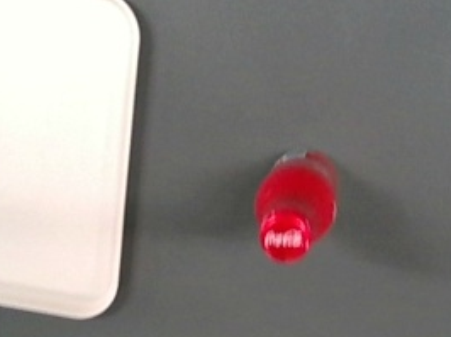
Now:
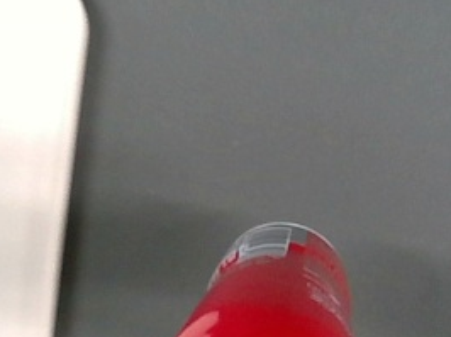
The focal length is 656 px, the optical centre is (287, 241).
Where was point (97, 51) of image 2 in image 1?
[147, 52]
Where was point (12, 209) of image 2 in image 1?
[89, 170]
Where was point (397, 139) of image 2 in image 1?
[365, 103]
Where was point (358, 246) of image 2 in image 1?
[342, 185]
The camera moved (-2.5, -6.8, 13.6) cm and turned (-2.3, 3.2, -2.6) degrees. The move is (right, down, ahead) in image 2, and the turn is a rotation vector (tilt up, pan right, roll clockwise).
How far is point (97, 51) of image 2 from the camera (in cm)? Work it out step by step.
Match in image 1: (147, 52)
Lens distortion: small
Without the rotation = (147, 52) rotated by (2.3, -3.2, 2.6) degrees = (116, 13)
Parallax in y = 13 − 51 = -38 px
Pixels from centre = 13 − 241 = -228 px
Depth = (focal length × move down − pixels from centre × move ahead) ÷ parallax = (656 × (-6.8) − (-228) × 13.6) ÷ (-38) = (-4460.8 − (-3100.8)) ÷ (-38) = -1360 ÷ (-38) = 35.8 cm
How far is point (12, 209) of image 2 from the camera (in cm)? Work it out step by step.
Match in image 1: (89, 170)
Lens distortion: small
Without the rotation = (89, 170) rotated by (2.3, -3.2, 2.6) degrees = (51, 132)
Parallax in y = 132 − 209 = -77 px
Pixels from centre = 132 − 241 = -109 px
Depth = (focal length × move down − pixels from centre × move ahead) ÷ parallax = (656 × (-6.8) − (-109) × 13.6) ÷ (-77) = (-4460.8 − (-1482.4)) ÷ (-77) = -2978.4 ÷ (-77) = 38.7 cm
